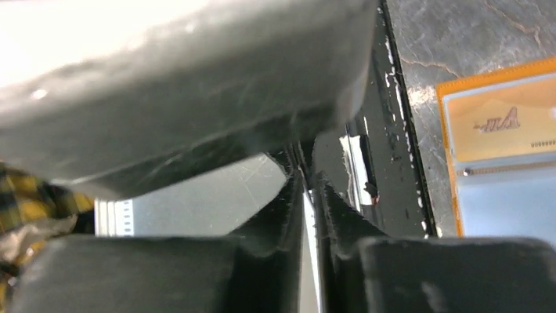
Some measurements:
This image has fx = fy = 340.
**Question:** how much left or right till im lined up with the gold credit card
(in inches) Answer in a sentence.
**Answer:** To be in line with the gold credit card, the fingertips should slide 6.2 inches to the right.

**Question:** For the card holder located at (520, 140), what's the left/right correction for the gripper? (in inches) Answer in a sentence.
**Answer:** The lateral shift required before the jaws line up with the card holder located at (520, 140) is 6.4 inches to the right.

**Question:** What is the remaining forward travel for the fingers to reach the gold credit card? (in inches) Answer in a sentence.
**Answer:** The axial distance from the jaws to the gold credit card is 3.7 inches.

